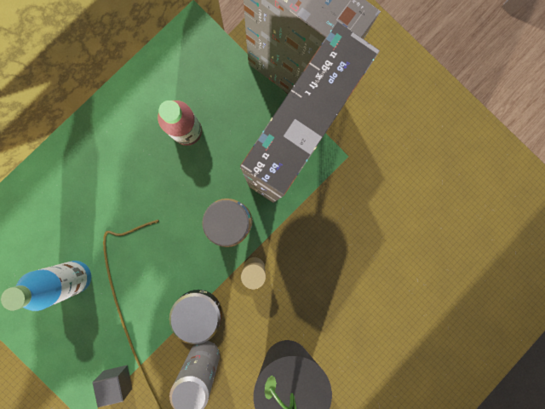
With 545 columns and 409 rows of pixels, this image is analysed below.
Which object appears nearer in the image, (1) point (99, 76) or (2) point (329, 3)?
(2) point (329, 3)

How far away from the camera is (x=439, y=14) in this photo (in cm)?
138.6

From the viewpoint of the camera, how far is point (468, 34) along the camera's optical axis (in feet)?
4.556

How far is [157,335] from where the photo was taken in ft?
1.888

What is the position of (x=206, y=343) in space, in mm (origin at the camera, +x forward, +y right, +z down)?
(561, -113, 239)

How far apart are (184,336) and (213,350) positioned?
5.4 centimetres

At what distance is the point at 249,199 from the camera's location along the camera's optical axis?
0.587m

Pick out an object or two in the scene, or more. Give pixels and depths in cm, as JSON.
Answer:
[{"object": "bottle", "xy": [47, 286], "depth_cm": 46.4}, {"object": "box", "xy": [307, 112], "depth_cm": 32.7}, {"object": "can", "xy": [196, 377], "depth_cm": 44.9}]

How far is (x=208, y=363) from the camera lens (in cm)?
50.2

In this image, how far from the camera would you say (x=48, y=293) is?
0.465m

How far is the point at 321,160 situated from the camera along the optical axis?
1.948 feet

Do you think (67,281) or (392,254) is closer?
(67,281)

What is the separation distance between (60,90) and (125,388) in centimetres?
77.6

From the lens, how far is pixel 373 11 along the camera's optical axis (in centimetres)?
37.3

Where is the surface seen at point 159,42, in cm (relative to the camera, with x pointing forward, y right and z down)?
(58.7, -20.2, -29.1)

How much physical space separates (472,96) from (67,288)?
767 millimetres

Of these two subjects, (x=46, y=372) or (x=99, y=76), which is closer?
(x=46, y=372)

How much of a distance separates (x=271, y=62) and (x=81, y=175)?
1.253 ft
